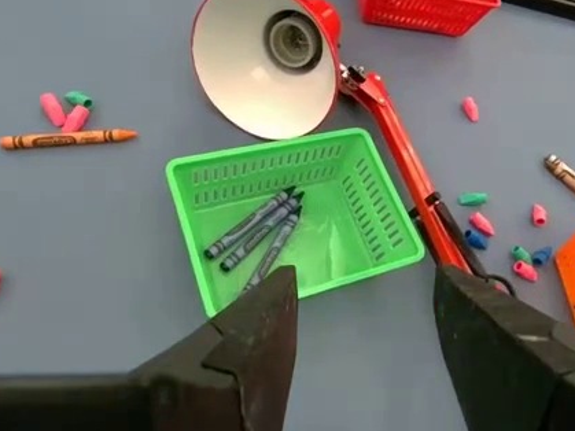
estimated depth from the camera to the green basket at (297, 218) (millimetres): 350
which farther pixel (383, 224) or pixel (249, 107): pixel (249, 107)
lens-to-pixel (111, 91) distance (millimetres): 381
